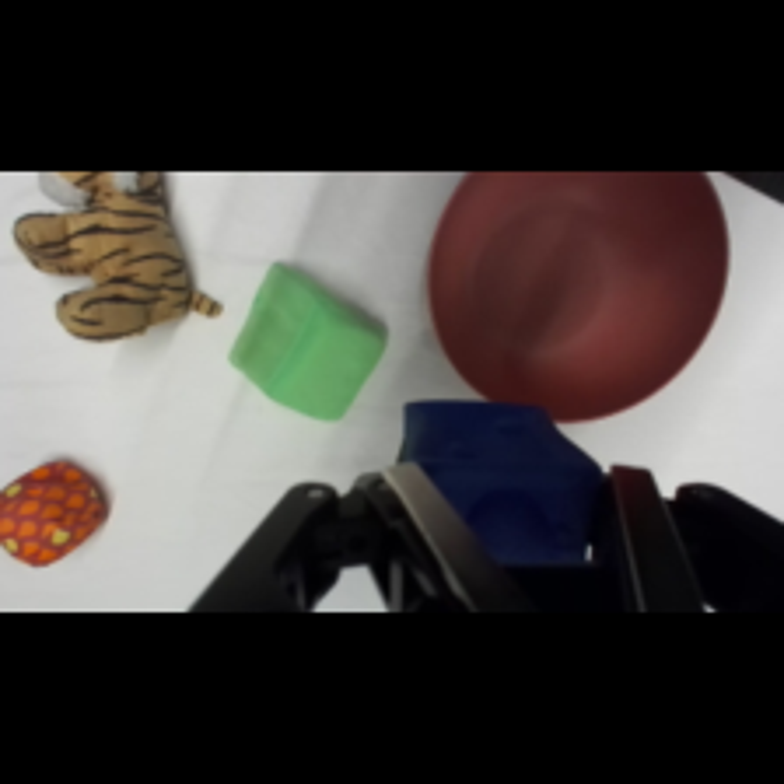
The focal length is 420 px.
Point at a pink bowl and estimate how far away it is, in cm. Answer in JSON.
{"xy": [582, 288], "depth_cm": 30.1}
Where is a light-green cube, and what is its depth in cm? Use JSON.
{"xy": [309, 341], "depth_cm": 26.8}
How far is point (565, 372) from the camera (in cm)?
30.6
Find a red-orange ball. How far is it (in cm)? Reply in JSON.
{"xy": [50, 512], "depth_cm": 29.5}
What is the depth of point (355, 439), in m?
0.331
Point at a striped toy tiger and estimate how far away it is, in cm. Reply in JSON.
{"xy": [110, 250], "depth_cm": 24.9}
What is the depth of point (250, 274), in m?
0.304
